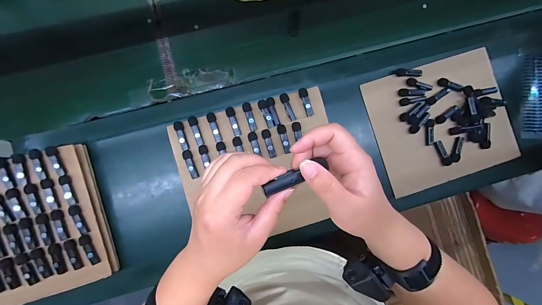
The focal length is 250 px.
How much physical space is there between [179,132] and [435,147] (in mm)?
612

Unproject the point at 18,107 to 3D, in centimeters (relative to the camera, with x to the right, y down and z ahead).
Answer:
(-64.4, -11.3, 64.1)

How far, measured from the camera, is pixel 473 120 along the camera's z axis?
624 mm

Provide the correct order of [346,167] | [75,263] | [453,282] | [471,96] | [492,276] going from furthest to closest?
[492,276] > [471,96] > [75,263] > [453,282] > [346,167]

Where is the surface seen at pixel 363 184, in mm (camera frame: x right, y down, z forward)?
(79, 27, 215)

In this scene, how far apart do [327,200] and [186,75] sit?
52.7 centimetres

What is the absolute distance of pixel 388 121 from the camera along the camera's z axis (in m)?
0.629

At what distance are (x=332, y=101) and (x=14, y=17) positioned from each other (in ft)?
2.784

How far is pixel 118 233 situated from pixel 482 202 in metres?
1.186

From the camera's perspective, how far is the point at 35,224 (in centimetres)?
52.4

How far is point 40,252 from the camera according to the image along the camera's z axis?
1.735 ft

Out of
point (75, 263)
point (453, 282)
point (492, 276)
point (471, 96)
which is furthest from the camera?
point (492, 276)

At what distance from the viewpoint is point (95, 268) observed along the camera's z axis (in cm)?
54.5

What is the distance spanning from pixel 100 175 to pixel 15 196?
0.492 feet

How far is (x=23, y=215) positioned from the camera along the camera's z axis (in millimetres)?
522

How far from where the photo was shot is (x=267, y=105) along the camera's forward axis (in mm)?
554

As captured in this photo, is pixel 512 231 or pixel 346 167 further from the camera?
pixel 512 231

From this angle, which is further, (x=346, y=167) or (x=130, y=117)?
(x=130, y=117)

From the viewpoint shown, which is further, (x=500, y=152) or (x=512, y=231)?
(x=512, y=231)

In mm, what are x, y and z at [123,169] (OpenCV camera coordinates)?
(-349, 39, 597)

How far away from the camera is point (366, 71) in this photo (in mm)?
637

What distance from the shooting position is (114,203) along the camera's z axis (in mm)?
592

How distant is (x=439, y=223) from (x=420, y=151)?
0.311 meters
